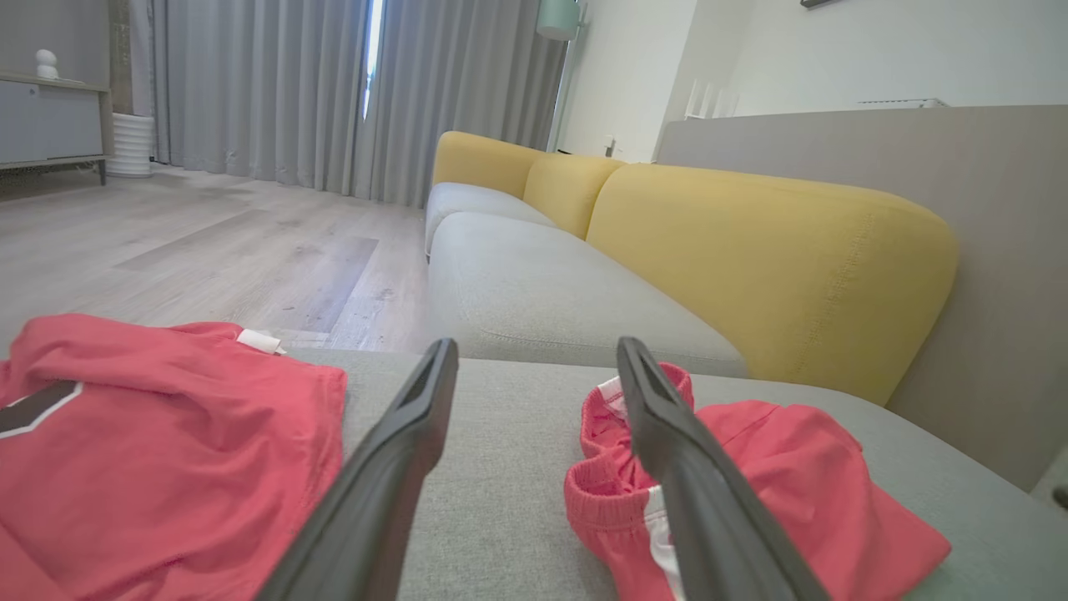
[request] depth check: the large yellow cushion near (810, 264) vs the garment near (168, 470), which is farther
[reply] The large yellow cushion.
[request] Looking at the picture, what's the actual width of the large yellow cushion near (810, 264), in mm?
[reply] Approximately 397 millimeters.
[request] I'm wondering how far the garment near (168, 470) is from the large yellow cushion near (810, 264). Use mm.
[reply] Approximately 866 millimeters.
